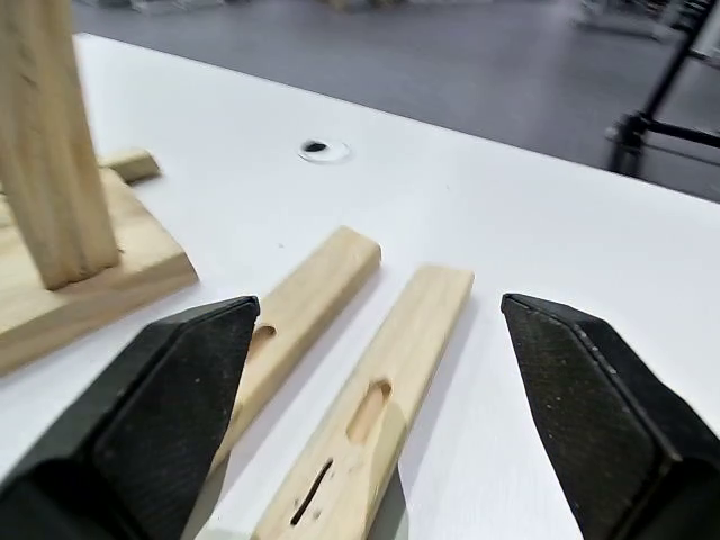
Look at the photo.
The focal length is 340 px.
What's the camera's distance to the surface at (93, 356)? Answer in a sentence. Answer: The distance between the lens and the surface at (93, 356) is 18.8 centimetres.
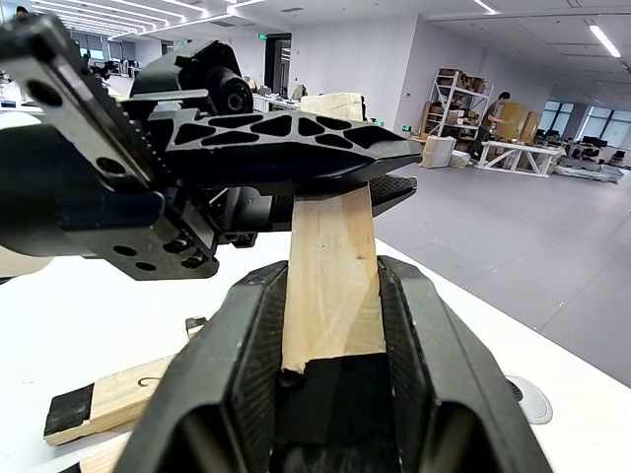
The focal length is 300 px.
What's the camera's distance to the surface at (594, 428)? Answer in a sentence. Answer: The distance between the lens and the surface at (594, 428) is 27.7 centimetres.
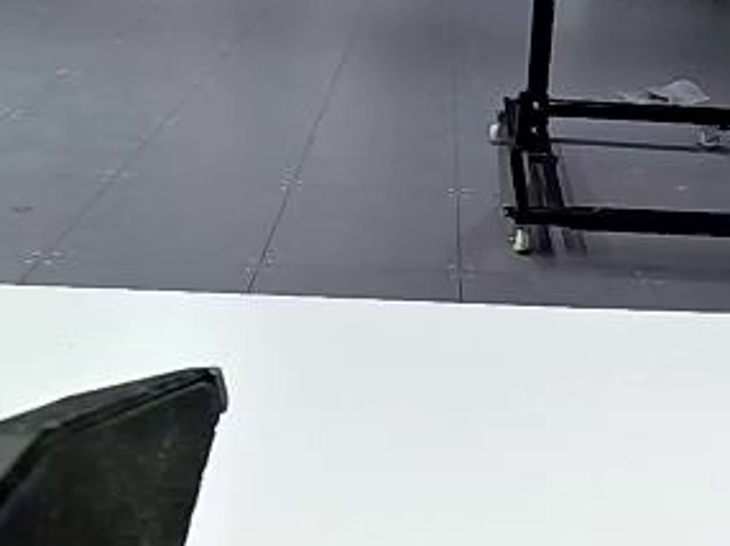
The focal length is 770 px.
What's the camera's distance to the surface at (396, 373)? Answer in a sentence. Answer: The distance between the lens and the surface at (396, 373) is 37.9 centimetres.
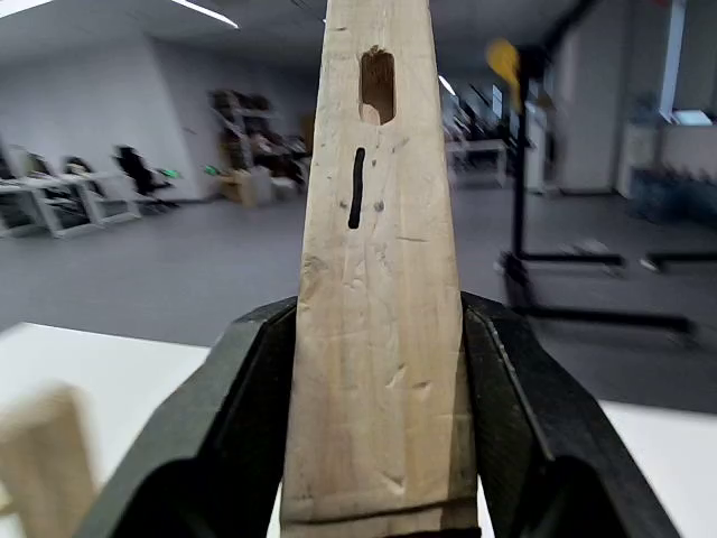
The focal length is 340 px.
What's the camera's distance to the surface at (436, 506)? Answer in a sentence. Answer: The distance between the lens and the surface at (436, 506) is 6.4 centimetres.
